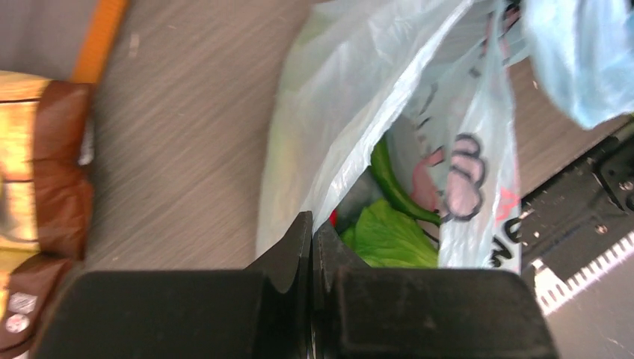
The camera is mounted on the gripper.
I need to know: is point (176,37) over 100 millimeters from the camera? True or false? Answer: True.
Along the viewing direction, how far away is point (605,319)? Answer: 384 millimeters.
Measured from the camera, is point (158,155) farther than point (58,267)? True or false? Answer: True.
At what distance from the camera does point (182,105) appear? Answer: 329 millimeters.
Distance of point (173,206) from camera < 200 millimeters? True or false? Answer: False.
At what distance from the camera does point (289,253) appear? Answer: 94 millimeters.
Distance, point (173,206) to point (158,155)? Answer: 56 millimeters.
How far apart, point to point, are point (289,253) and point (182,105)? Answer: 285 millimeters.
